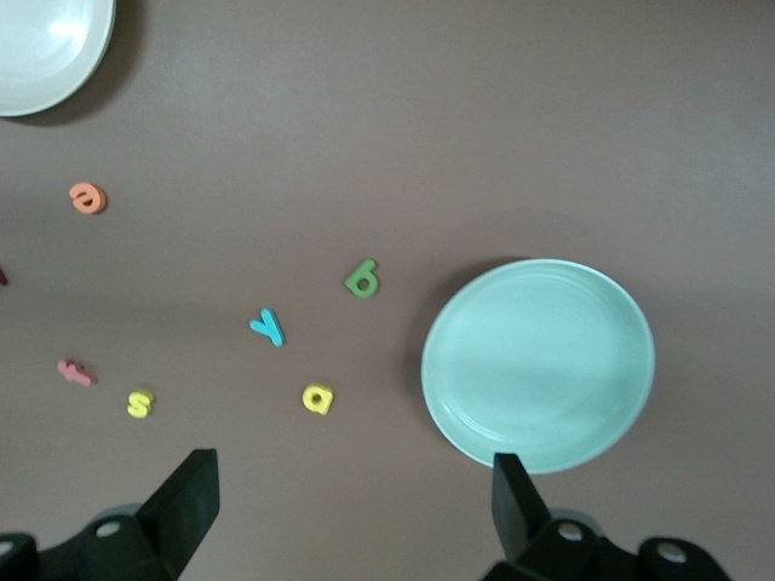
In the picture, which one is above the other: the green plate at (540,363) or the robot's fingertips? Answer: The green plate at (540,363).
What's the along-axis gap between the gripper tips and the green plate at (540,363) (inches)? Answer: 10.1
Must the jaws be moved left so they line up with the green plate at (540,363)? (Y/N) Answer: N.
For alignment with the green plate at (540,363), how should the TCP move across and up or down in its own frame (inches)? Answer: right 5.9; down 1.4
